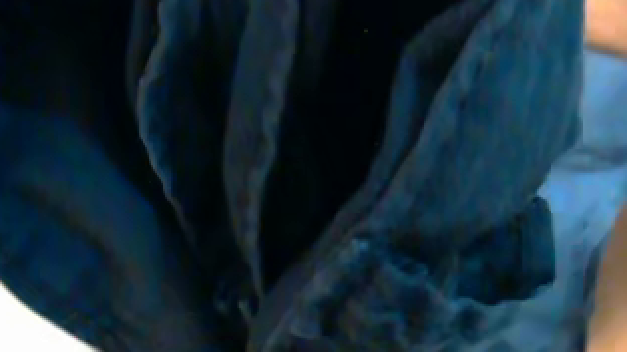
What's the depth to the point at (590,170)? 39.2 cm
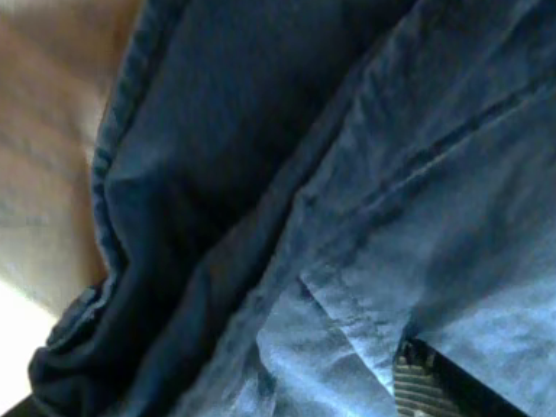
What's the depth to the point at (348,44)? 7.3 cm
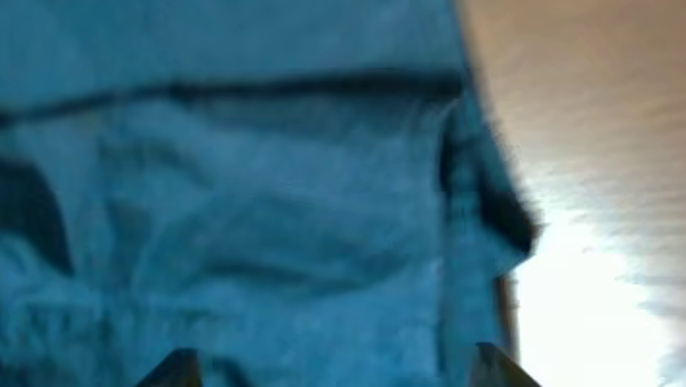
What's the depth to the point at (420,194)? 24.4 cm
